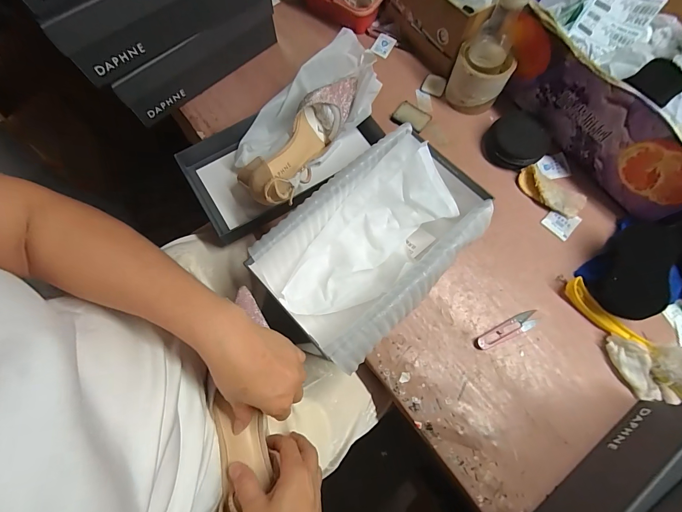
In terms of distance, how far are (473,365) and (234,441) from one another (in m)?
0.32

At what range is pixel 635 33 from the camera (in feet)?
1.85

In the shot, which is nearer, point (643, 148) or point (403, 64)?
point (643, 148)

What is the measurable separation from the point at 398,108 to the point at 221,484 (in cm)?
60.0

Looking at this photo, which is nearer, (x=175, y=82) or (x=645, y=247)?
(x=645, y=247)

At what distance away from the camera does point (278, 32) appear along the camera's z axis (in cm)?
62.0

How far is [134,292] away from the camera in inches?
11.02

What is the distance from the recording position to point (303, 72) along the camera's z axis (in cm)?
51.6

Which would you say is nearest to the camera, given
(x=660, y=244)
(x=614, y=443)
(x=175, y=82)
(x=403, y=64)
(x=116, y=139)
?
(x=614, y=443)

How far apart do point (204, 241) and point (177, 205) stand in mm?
902

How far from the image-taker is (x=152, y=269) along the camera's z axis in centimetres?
28.6

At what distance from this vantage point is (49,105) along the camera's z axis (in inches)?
41.29

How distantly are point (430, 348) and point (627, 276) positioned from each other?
28.6 centimetres

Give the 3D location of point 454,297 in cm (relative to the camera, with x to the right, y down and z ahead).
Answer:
(16.8, 6.1, 48.0)

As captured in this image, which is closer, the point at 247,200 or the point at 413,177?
the point at 413,177

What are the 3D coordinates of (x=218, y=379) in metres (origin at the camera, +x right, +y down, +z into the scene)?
(-0.109, 0.110, 0.289)

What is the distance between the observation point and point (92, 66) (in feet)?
1.42

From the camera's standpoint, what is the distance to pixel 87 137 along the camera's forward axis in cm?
108.4

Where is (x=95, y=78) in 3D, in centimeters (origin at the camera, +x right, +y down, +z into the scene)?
(-34.4, -24.9, 45.2)

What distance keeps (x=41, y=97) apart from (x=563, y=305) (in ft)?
5.00

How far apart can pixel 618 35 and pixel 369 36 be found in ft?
1.45

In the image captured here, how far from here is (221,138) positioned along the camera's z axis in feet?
1.74

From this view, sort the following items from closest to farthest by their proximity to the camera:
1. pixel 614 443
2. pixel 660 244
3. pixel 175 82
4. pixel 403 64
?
pixel 614 443, pixel 660 244, pixel 175 82, pixel 403 64
